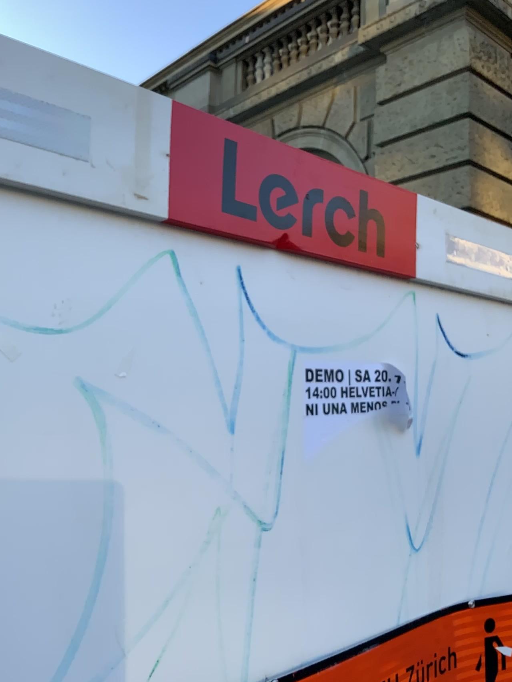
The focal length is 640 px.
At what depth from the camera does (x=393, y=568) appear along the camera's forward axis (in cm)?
106

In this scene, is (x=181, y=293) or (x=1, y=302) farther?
(x=181, y=293)

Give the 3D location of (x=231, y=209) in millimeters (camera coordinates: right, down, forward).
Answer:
(-32, -174, 848)

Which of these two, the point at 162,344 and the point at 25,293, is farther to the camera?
the point at 162,344

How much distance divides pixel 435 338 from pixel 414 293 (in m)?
0.10

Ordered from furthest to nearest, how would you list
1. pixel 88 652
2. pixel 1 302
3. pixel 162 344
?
pixel 162 344 → pixel 88 652 → pixel 1 302

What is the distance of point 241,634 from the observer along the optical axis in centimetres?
83

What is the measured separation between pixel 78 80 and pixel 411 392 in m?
0.72

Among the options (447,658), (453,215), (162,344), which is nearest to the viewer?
(162,344)

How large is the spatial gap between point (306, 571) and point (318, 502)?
0.10 meters

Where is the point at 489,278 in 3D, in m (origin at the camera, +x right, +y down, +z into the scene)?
(0.45, -0.12, 1.25)

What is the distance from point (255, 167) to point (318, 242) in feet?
0.50

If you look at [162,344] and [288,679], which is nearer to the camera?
[162,344]

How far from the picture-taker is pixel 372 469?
3.38ft

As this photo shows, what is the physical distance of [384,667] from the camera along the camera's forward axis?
1008 mm

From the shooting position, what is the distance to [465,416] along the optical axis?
124 centimetres

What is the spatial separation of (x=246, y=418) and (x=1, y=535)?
1.11 feet

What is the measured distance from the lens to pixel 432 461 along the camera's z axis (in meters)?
1.14

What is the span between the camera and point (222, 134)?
81 cm

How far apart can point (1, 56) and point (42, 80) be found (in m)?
0.04

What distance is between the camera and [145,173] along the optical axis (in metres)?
0.74

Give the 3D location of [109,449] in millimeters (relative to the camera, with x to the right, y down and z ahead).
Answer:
(-164, 120, 718)

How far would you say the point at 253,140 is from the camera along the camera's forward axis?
84cm
